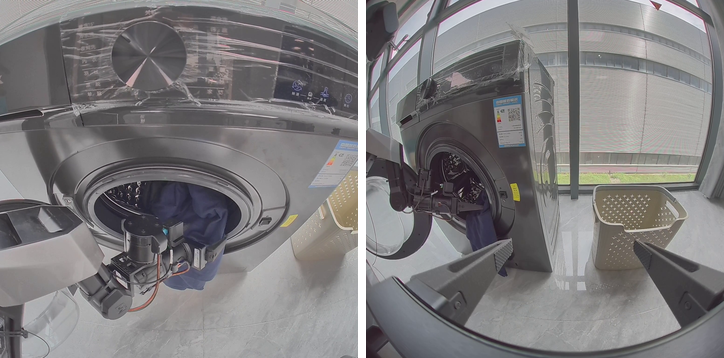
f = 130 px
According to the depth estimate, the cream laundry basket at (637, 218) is sixty centimetres from the camera.
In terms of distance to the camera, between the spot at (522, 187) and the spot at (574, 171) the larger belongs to the spot at (574, 171).
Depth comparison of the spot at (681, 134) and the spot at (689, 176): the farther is the spot at (689, 176).
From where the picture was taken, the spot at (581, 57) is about sixty-five centimetres away.
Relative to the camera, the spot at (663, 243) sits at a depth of thirty-seven centimetres.
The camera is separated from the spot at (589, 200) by one hundred four centimetres.
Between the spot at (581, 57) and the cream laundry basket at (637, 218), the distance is one hundred nine centimetres.
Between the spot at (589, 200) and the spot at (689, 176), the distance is one hundred twenty-three centimetres.
